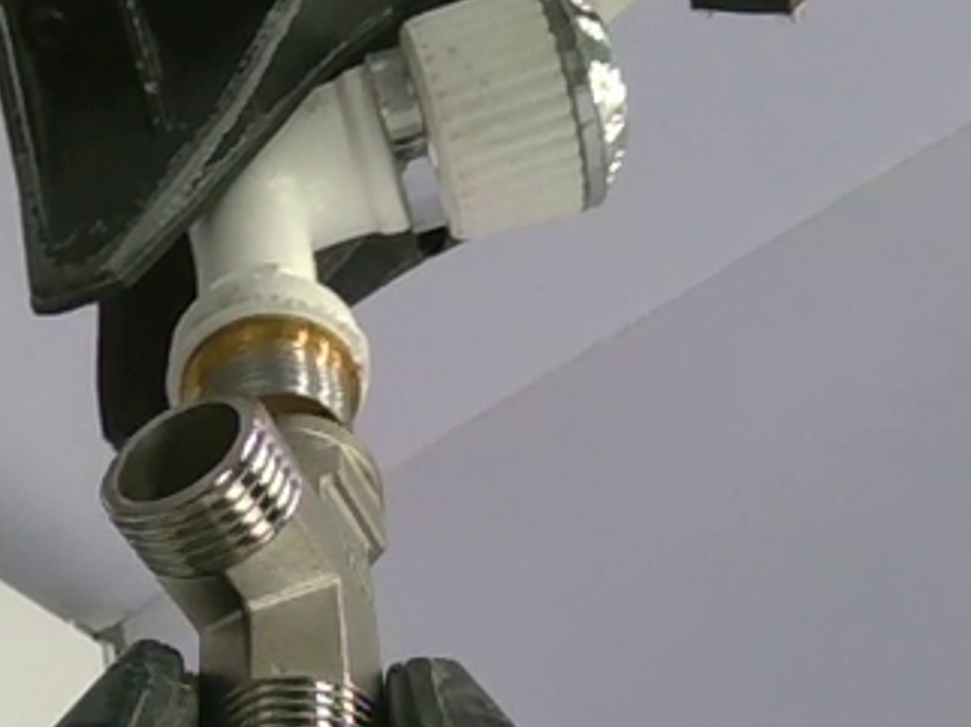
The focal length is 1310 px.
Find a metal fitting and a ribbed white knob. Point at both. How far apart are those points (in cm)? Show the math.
Metal fitting: at (242, 487), depth ≈ 14.0 cm
Ribbed white knob: at (508, 49), depth ≈ 19.9 cm
Difference across the image ≈ 7.8 cm
Depth difference = 19.9 − 14.0 = 5.9 cm
Straight-line distance = √(difference across the image² + depth difference²) = √(7.8² + 5.9²) = 9.8 cm
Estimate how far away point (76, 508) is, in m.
1.015
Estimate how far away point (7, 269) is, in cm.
83.5
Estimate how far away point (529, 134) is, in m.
0.200
